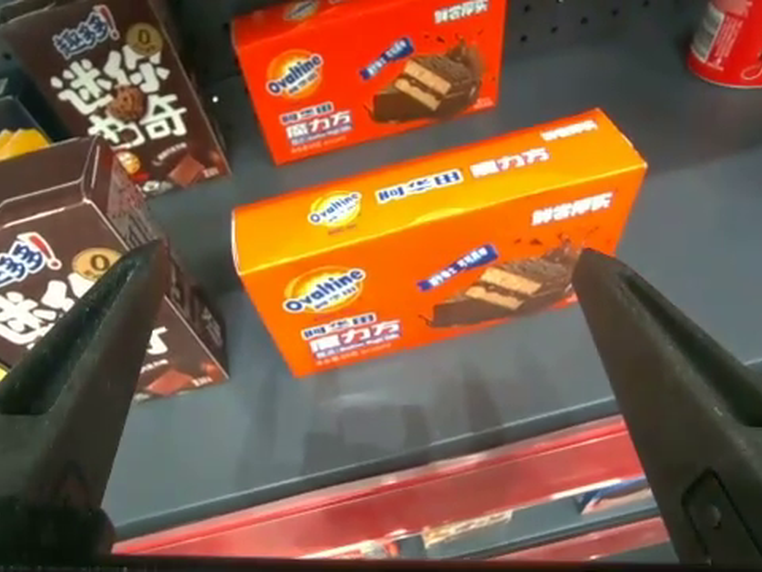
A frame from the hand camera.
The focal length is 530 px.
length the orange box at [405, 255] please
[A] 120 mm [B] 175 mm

B

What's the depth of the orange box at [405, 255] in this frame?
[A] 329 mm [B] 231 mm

B

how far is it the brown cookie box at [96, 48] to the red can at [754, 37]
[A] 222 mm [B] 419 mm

B

